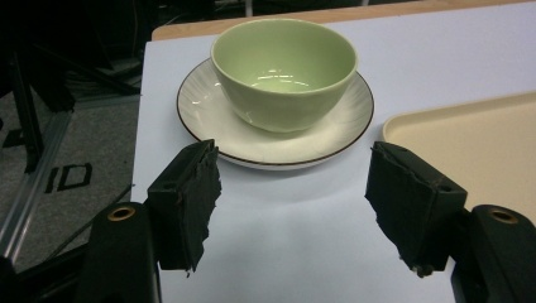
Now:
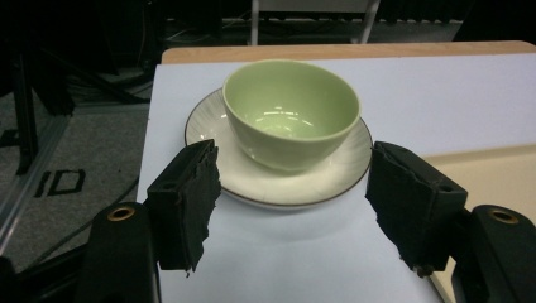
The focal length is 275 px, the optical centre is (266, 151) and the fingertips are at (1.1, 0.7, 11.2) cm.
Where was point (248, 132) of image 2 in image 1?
[240, 91]
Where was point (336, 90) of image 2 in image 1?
[332, 45]
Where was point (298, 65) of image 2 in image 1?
[289, 22]
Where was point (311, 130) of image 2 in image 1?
[308, 91]
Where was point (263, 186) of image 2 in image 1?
[262, 150]
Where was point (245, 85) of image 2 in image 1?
[236, 48]
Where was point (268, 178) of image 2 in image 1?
[266, 142]
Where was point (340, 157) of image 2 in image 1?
[340, 116]
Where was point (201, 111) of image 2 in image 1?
[193, 81]
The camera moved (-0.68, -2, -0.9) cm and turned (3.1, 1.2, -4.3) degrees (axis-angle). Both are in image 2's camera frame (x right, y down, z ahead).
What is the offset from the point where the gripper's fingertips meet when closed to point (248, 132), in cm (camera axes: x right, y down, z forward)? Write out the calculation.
Match in image 1: (240, 91)
Lens distortion: small
Without the rotation = (240, 91) rotated by (-3.1, -1.2, 4.3) degrees = (238, 104)
Disparity in y = 104 - 132 = -28 px
Pixels from centre = 104 - 151 = -47 px
Depth = (focal length * move down - pixels from centre * move ahead) / disparity = (275 * (-2) - (-47) * (-0.9)) / (-28) = (-550 - 42.3) / (-28) = -592.3 / (-28) = 21.2 cm
Right of the camera = (x - centre x) * depth / focal length = (248 - 266) * 21.2 / 275 = -1.4 cm
Down from the camera = (y - centre y) * depth / focal length = (132 - 151) * 21.2 / 275 = -1.5 cm
From the fingertips = (right, down, depth) - fingertips = (-1.4, -1.5, 21.2) - (1.1, 0.7, 11.2) = (-2.5, -2.2, 10.0) cm
Would closing now pinch that exact spot? no
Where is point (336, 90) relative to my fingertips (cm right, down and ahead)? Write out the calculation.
Match in image 1: (332, 45)
Lens distortion: small
Without the rotation = (332, 45) rotated by (-3.1, -1.2, 4.3) degrees = (332, 67)
Disparity in y = 67 - 90 = -23 px
Pixels from centre = 67 - 151 = -84 px
Depth = (focal length * move down - pixels from centre * move ahead) / disparity = (275 * (-2) - (-84) * (-0.9)) / (-23) = (-550 - 75.6) / (-23) = -625.6 / (-23) = 27.2 cm
Right of the camera = (x - centre x) * depth / focal length = (336 - 266) * 27.2 / 275 = 6.9 cm
Down from the camera = (y - centre y) * depth / focal length = (90 - 151) * 27.2 / 275 = -6.0 cm
From the fingertips = (right, down, depth) - fingertips = (6.9, -6.0, 27.2) - (1.1, 0.7, 11.2) = (5.8, -6.7, 16.0) cm
Would closing now pinch that exact spot? no
